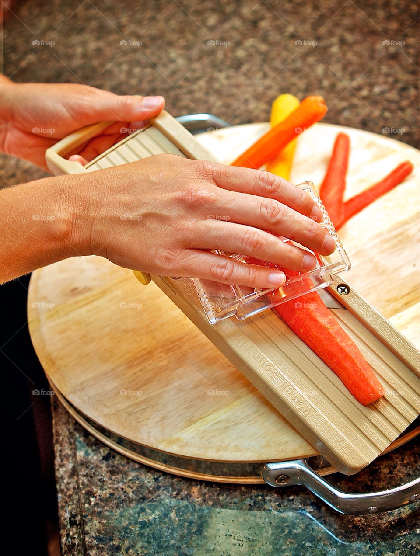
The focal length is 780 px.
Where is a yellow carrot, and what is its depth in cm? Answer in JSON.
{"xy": [289, 151], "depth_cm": 64.0}
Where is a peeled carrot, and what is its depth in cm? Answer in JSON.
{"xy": [331, 345], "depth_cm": 48.2}
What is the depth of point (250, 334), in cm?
49.0
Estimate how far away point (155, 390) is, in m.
0.526
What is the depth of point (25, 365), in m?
0.583
